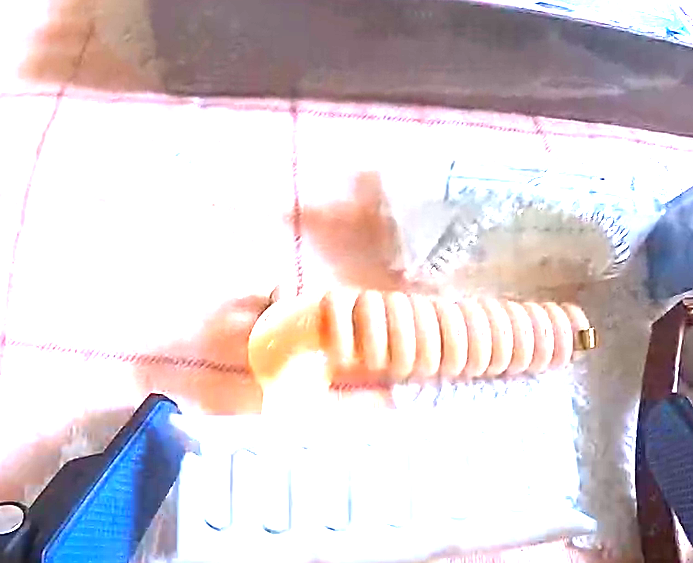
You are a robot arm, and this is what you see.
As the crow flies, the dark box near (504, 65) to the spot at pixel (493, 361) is 3 inches.
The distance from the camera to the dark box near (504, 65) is 6 inches.
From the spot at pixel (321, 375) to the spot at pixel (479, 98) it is 4 inches.
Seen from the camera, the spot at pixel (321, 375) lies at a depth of 5 inches.
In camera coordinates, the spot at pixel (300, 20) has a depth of 6 inches.
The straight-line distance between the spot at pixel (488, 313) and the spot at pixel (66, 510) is 4 inches.
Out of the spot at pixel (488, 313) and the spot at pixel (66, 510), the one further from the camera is the spot at pixel (488, 313).
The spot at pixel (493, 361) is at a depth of 5 inches.
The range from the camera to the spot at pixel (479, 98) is 6 inches.
